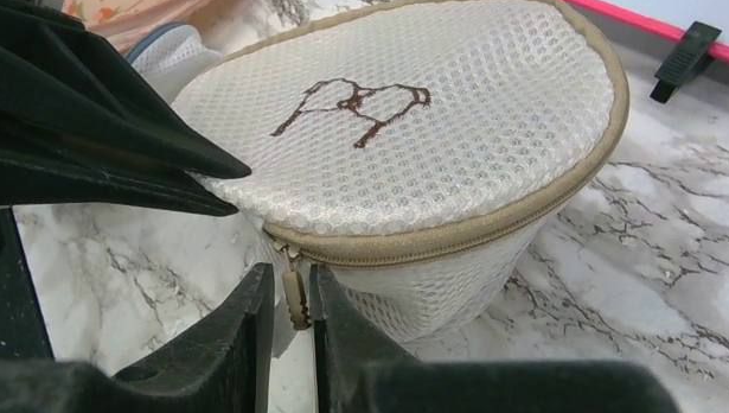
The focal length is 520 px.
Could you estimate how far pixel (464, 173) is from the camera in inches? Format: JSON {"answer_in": 5.8}
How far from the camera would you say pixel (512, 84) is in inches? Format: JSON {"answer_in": 6.7}
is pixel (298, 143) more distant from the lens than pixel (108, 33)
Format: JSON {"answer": false}
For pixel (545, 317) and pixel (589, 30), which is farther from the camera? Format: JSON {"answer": "pixel (545, 317)"}
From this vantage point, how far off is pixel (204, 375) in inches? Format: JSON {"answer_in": 2.6}
